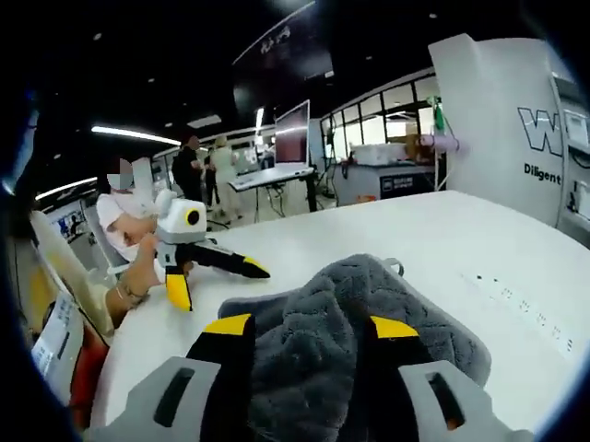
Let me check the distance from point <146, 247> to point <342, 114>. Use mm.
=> 6265 mm.
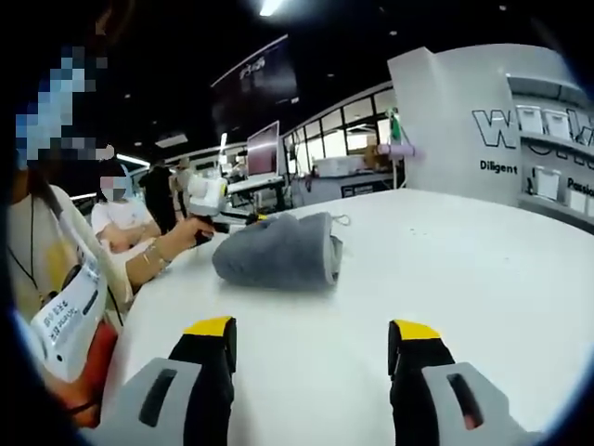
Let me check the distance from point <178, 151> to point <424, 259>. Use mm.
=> 6652 mm.
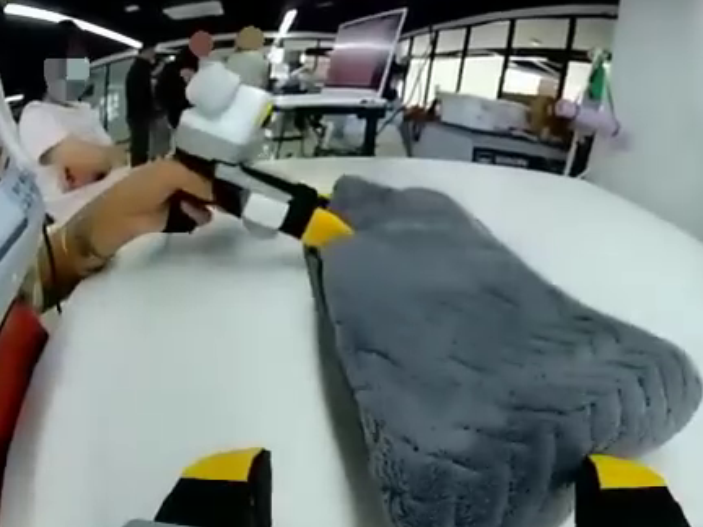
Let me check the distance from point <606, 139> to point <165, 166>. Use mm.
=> 2900 mm.
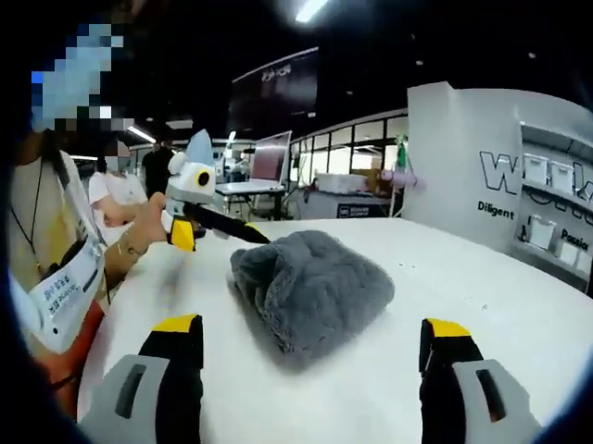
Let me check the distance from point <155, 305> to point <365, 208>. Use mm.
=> 2544 mm.
